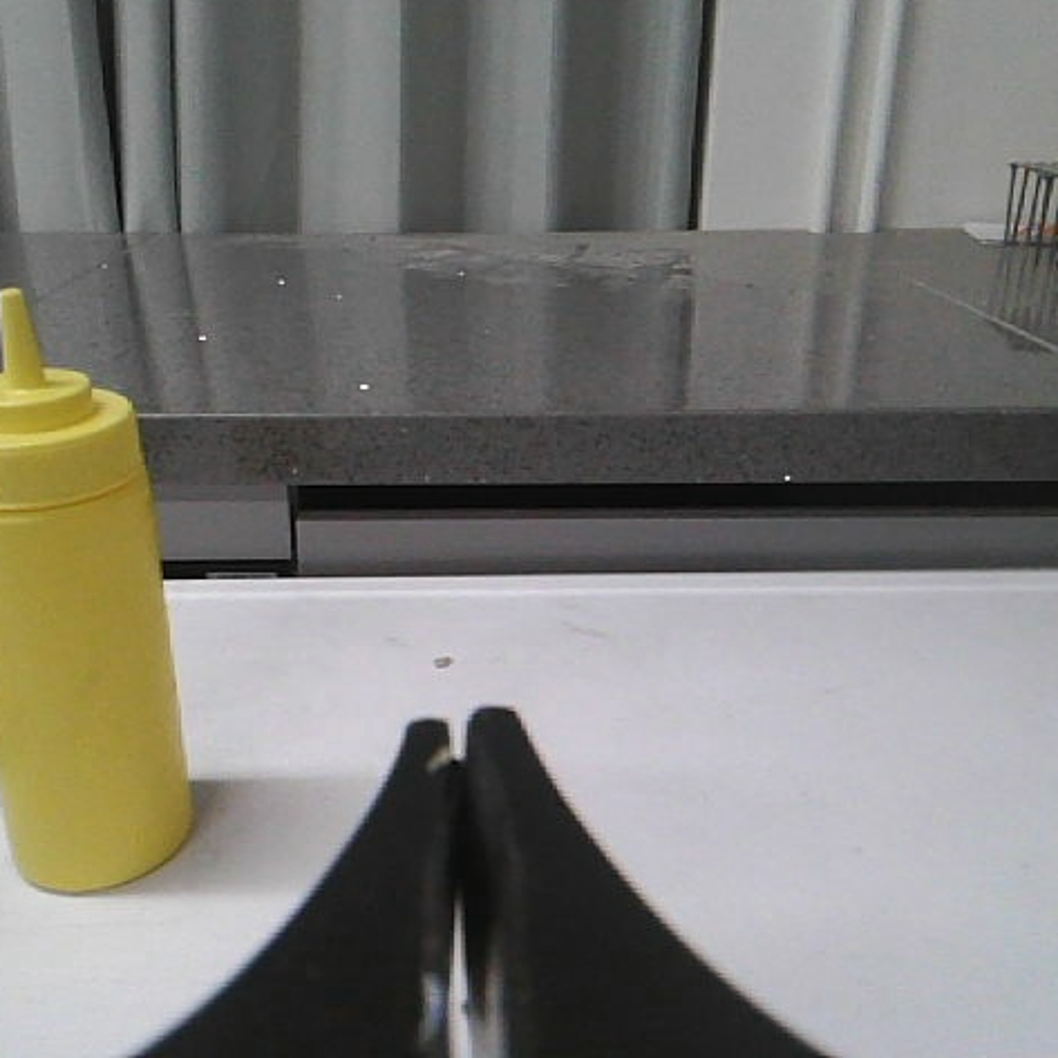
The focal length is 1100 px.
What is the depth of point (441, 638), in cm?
53.9
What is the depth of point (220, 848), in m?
0.399
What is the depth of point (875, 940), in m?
0.355
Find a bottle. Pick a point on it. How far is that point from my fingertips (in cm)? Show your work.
Where the fingertips would meet: pixel (488, 797), depth ≈ 11.7 cm
Bottle: pixel (36, 464), depth ≈ 32.2 cm
Forward = object depth - fingertip depth = 32.2 - 11.7 = 20.5 cm
Right of the fingertips ≈ -12.6 cm
Down from the fingertips ≈ -4.1 cm
Distance = √(forward² + right² + down²) = √(20.5² + (-12.6)² + (-4.1)²) = 24.4 cm
